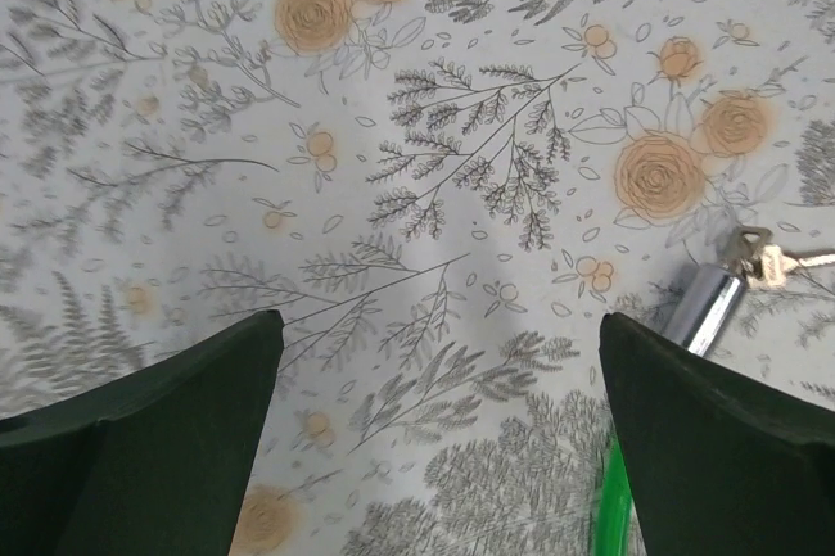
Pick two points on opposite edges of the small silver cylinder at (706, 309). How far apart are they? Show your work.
True size ≈ 1.9 cm
Opposite edges: (684, 296), (727, 321)
Apparent size = √((727 − 684)² + (321 − 296)²) = 50 px
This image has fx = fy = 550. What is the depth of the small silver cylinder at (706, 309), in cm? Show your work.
Depth = focal length × true size / apparent size = 550 × 1.9 / 50 = 20.9 cm
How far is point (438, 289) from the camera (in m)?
0.252
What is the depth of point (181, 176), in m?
0.269
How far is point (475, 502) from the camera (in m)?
0.242
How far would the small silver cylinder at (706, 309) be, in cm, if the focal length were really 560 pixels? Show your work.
Depth = focal length × true size / apparent size = 560 × 1.9 / 50 = 21.3 cm
